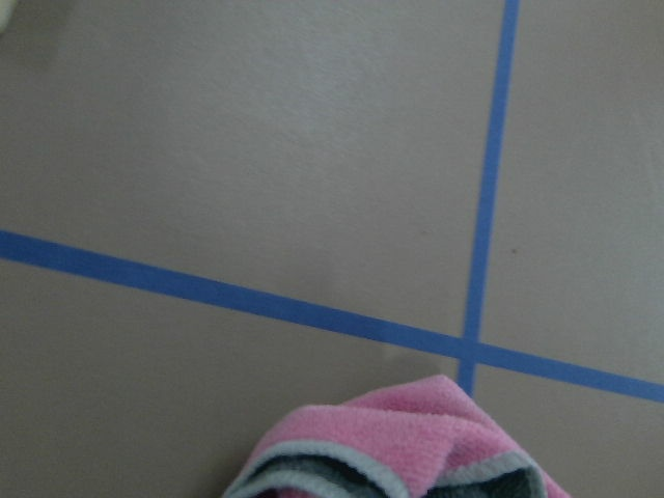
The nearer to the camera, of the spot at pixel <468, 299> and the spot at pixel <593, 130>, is the spot at pixel <468, 299>.
